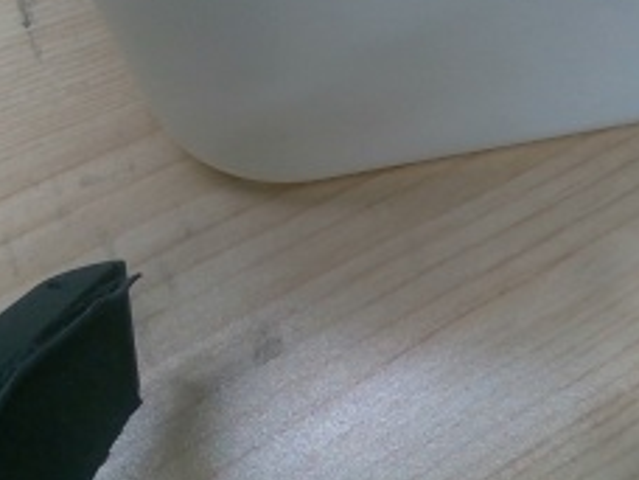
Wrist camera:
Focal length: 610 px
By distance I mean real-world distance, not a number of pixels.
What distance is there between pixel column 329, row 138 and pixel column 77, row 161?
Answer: 2.4 inches
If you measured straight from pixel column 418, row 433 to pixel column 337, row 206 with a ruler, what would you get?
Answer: 2.0 inches
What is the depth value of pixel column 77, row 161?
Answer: 5.5 inches
